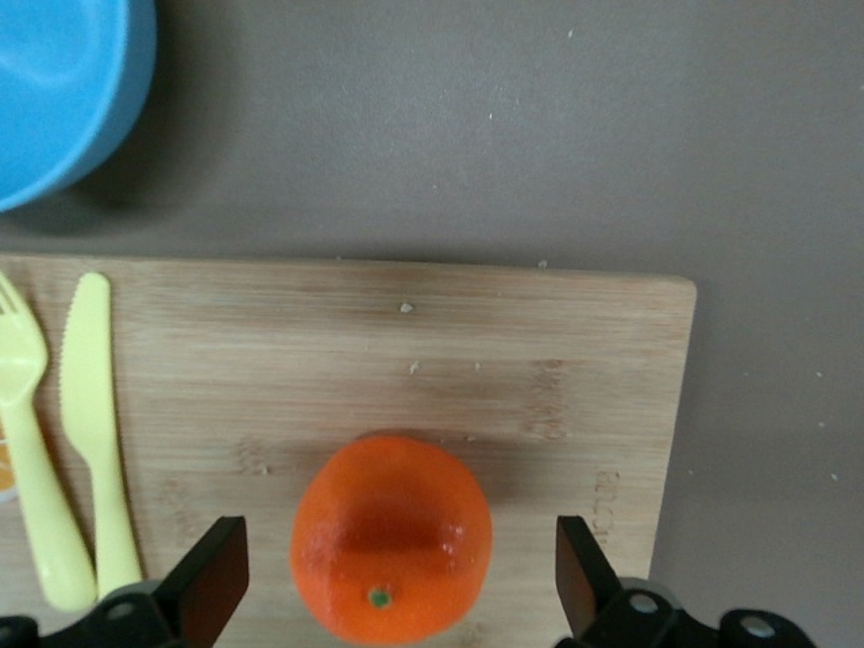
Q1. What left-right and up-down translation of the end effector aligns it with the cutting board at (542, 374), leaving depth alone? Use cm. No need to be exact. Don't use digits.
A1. five centimetres to the right / four centimetres up

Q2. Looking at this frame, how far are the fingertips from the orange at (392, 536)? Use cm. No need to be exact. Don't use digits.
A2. one centimetre

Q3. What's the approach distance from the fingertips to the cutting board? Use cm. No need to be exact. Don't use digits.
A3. five centimetres

